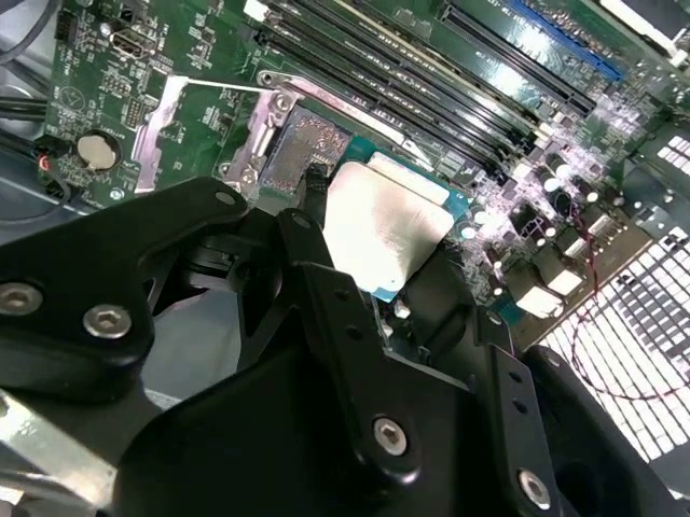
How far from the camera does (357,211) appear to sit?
14.2 cm

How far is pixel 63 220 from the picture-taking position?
9.55 inches

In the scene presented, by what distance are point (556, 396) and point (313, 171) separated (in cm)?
9.5

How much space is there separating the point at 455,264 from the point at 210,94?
0.154m

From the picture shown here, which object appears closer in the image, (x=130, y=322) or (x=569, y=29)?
(x=130, y=322)

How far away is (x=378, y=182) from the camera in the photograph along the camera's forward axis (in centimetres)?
13.6

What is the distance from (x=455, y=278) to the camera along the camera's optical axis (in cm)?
13.5

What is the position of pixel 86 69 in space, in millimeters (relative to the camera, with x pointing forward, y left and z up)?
(211, 128, 93)

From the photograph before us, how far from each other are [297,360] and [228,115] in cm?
18.1

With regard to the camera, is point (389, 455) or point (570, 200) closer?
point (389, 455)

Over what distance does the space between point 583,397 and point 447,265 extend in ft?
0.183

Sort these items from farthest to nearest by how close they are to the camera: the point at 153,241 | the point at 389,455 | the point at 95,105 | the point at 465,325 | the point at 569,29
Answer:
the point at 95,105 > the point at 569,29 > the point at 465,325 > the point at 153,241 > the point at 389,455

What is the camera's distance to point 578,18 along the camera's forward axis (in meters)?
0.153

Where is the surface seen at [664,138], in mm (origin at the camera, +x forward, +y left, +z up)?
(216, -165, 60)

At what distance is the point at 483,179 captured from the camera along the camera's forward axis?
0.241 meters

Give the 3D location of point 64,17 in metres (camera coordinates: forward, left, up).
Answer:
(0.195, 0.129, 0.110)

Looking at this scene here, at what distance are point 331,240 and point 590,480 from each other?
0.097m

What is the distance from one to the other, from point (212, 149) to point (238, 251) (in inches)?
5.96

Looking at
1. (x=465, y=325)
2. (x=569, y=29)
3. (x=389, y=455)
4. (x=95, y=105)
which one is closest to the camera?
(x=389, y=455)

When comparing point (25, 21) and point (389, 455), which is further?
point (25, 21)

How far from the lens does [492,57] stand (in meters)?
0.202

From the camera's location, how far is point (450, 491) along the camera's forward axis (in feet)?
0.216

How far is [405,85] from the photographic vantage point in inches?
8.28
